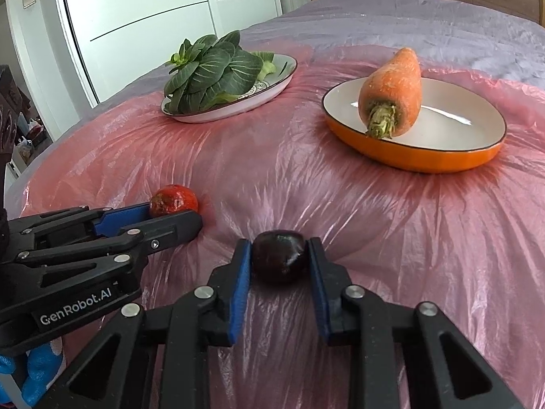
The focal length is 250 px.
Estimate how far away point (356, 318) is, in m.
0.065
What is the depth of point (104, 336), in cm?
4.8
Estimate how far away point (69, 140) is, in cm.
22.5
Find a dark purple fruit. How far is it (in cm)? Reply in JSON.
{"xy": [279, 262], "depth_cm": 10.4}
